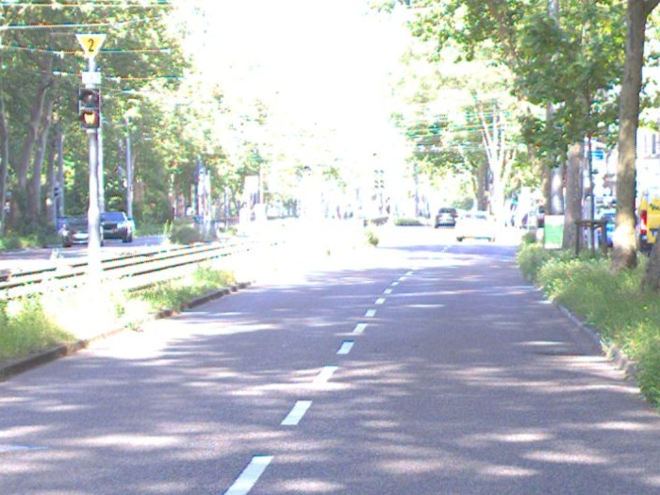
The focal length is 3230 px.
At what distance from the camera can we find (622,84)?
68.7 metres

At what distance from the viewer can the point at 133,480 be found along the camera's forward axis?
1829 cm

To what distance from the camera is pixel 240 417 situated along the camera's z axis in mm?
23869

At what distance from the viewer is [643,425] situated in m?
23.2

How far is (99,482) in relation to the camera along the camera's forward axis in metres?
18.3

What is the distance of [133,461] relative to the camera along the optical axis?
1966 centimetres

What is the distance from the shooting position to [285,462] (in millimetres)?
19582

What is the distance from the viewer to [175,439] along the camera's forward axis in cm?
2165

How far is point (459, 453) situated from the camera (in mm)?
20238
